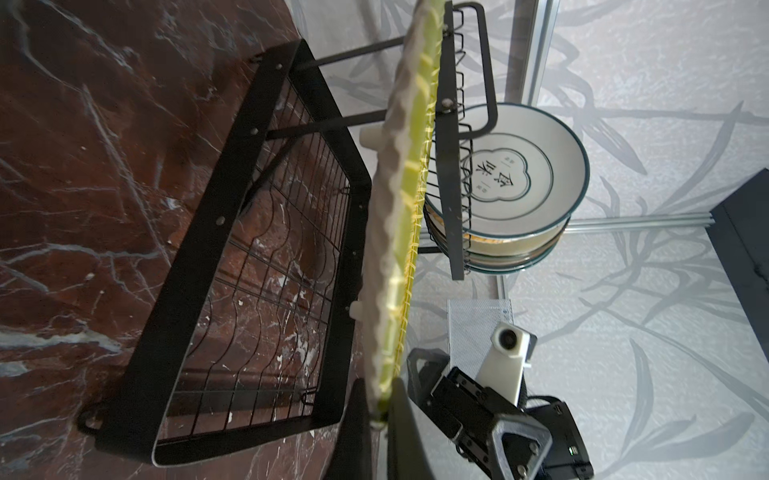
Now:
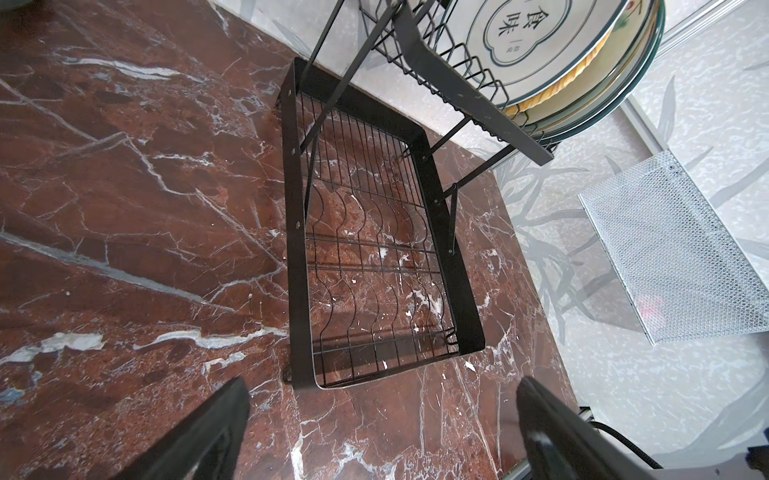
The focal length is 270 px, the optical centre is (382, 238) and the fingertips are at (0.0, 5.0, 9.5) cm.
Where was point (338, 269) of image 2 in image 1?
[233, 283]
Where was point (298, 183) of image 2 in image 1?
[246, 172]
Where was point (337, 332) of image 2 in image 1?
[195, 362]
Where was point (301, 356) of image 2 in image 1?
[140, 395]
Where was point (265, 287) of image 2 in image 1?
[121, 272]
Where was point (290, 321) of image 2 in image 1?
[142, 336]
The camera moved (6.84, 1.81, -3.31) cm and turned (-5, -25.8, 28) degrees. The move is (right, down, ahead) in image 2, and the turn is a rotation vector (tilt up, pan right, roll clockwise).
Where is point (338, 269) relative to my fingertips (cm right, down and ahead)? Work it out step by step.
Same point in image 1: (233, 283)
Lens distortion: small
With the camera's turn undone = (233, 283) rotated by (5, 25.8, -28) degrees = (392, 285)
Disparity in x = 392 - 338 = 54 px
Pixels from centre = 392 - 382 = 10 px
Depth = (focal length * move right - pixels from centre * move ahead) / disparity = (270 * 6.84 - 10 * (-3.31)) / 54 = (1846.8 - (-33.1)) / 54 = 1879.9 / 54 = 34.8 cm
Right of the camera: about -5.7 cm
Down from the camera: about 3.7 cm
Offset = (right, down, depth) - fingertips = (-5.7, 3.7, 34.8) - (0.0, 5.0, 9.5) = (-5.7, -1.3, 25.3) cm
Is that point where the fingertips would close? no
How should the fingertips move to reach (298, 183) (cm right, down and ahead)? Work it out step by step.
Same point in image 1: (246, 172)
Lens distortion: small
With the camera's turn undone = (246, 172) rotated by (5, 25.8, -28) degrees = (354, 194)
Disparity in x = 354 - 298 = 56 px
Pixels from centre = 354 - 382 = -28 px
Depth = (focal length * move right - pixels from centre * move ahead) / disparity = (270 * 6.84 - (-28) * (-3.31)) / 56 = (1846.8 - 92.68) / 56 = 1754.12 / 56 = 31.3 cm
Right of the camera: about -9.8 cm
Down from the camera: about -6.1 cm
Offset = (right, down, depth) - fingertips = (-9.8, -6.1, 31.3) - (0.0, 5.0, 9.5) = (-9.8, -11.1, 21.8) cm
Is that point where the fingertips would close? no
